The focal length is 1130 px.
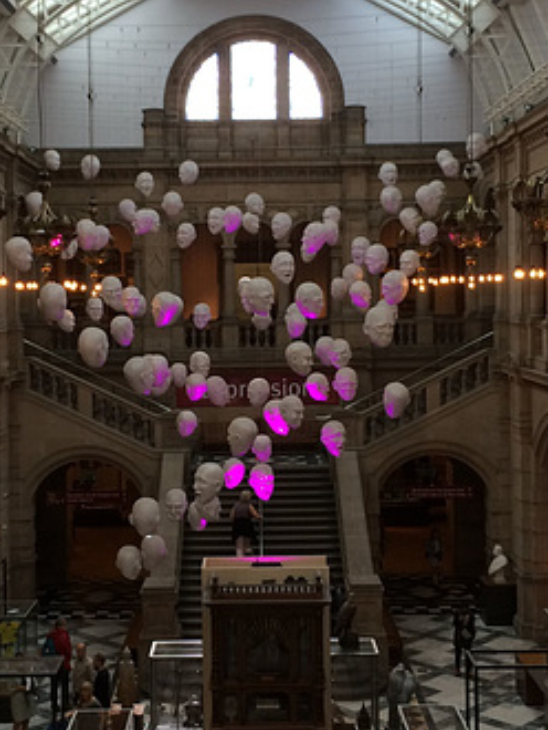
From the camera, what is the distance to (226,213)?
23018mm

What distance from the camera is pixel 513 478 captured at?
24057 millimetres

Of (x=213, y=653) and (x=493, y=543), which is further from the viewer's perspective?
(x=493, y=543)

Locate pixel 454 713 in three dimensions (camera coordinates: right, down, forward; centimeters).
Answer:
(204, 394, 1300)

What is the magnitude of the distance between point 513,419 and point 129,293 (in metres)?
8.49

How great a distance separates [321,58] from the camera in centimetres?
2849

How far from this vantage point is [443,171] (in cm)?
2561

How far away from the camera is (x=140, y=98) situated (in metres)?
28.5

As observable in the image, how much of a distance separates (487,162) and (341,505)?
29.2 ft

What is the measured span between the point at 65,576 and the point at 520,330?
1319 cm

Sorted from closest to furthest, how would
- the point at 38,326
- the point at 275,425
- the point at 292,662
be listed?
the point at 292,662
the point at 275,425
the point at 38,326

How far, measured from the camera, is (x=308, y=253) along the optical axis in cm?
2279

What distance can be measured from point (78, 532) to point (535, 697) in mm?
18611

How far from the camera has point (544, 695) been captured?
1852cm

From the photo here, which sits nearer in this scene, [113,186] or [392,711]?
[392,711]

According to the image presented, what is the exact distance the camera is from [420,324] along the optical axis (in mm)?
28082

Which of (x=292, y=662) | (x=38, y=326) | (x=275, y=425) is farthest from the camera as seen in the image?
(x=38, y=326)

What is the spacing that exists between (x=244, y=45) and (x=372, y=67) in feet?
10.9

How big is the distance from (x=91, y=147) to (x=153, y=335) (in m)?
5.00

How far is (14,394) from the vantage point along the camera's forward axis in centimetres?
2439

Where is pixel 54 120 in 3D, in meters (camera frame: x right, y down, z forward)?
(-5.64, -6.27, 28.62)

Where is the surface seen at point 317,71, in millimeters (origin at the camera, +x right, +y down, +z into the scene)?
(1104, -7509, 28659)

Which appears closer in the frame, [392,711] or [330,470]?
[392,711]
